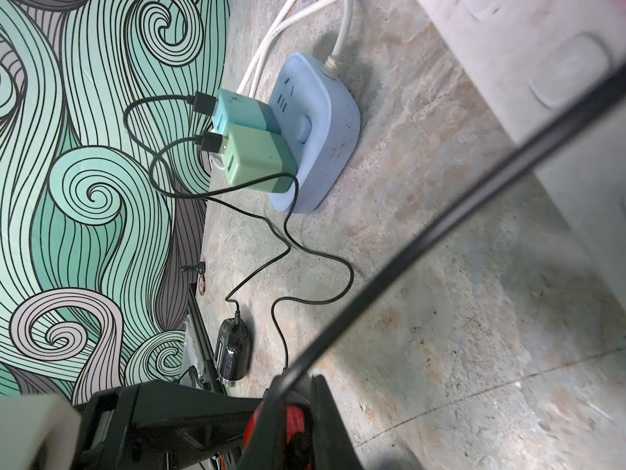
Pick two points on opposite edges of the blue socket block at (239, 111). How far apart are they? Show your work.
True span ≈ 4.7 cm
Edge pixels: (214, 112), (272, 111)
Span in pixels = √((272 − 214)² + (112 − 111)²) = 58 px
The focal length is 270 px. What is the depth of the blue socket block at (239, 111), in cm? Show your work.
Depth = focal length × true span ÷ span in pixels = 270 × 4.7 ÷ 58 = 21.9 cm
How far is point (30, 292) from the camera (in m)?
0.490
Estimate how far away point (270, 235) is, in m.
0.285
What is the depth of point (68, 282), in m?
0.512
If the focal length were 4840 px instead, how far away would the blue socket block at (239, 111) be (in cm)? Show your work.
Depth = focal length × true span ÷ span in pixels = 4840 × 4.7 ÷ 58 = 392.2 cm
